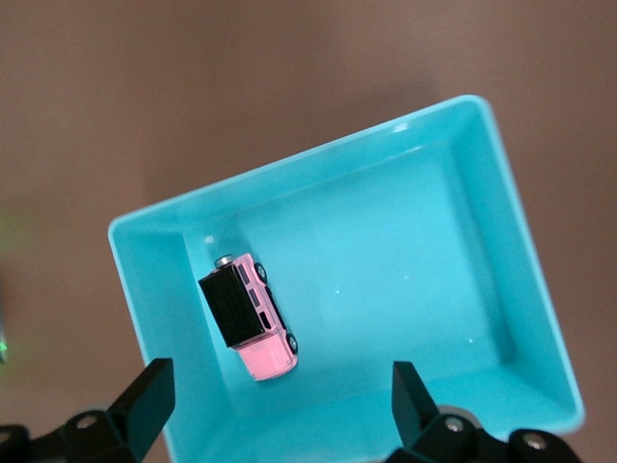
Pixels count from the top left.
Between pixel (357, 416) and pixel (126, 142), the one lying at greater depth is pixel (126, 142).
The z-distance from the camera to the jeep at (249, 317) is 34.6 cm.
Looking at pixel (27, 282) and the bin at (452, 260), the camera sits closer to the bin at (452, 260).
